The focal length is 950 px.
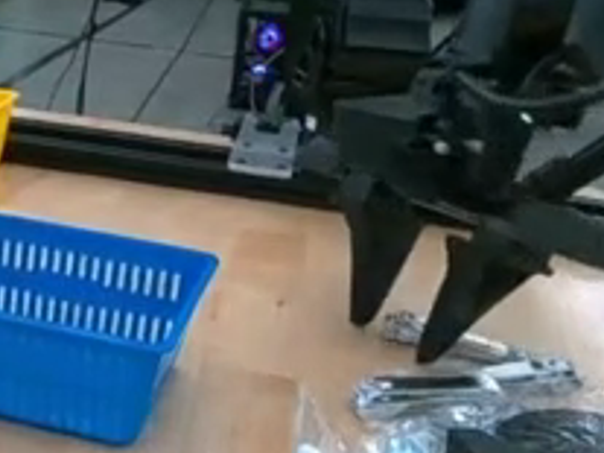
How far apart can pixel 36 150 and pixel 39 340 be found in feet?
1.385

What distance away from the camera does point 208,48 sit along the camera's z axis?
11.830 feet

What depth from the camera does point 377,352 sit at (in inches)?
21.02

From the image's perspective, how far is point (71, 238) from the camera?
1.575 ft

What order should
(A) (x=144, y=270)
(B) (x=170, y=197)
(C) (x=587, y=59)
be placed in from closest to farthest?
(C) (x=587, y=59)
(A) (x=144, y=270)
(B) (x=170, y=197)

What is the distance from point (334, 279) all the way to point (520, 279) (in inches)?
6.29

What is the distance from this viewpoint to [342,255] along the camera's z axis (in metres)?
0.670

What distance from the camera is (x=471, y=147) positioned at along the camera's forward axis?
492 mm

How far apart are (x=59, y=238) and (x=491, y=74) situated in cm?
22.9

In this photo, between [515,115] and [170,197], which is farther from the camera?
[170,197]

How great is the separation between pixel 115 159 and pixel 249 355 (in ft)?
1.027

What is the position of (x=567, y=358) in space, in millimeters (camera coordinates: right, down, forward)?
(141, 73, 551)

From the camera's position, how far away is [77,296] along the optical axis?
1.581ft

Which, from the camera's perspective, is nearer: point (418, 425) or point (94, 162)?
point (418, 425)

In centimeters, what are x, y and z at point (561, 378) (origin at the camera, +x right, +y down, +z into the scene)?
(13.5, 8.2, 53.5)

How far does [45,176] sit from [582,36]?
0.443m

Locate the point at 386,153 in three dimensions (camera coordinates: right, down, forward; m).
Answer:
(0.039, -0.035, 0.490)

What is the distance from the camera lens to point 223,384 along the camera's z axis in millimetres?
472

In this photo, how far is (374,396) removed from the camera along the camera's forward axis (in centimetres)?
47.9

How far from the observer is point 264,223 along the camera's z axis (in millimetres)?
707

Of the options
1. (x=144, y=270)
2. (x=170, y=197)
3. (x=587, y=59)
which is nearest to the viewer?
(x=587, y=59)

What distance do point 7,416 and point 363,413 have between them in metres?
0.171

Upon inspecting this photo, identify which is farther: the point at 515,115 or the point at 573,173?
the point at 573,173
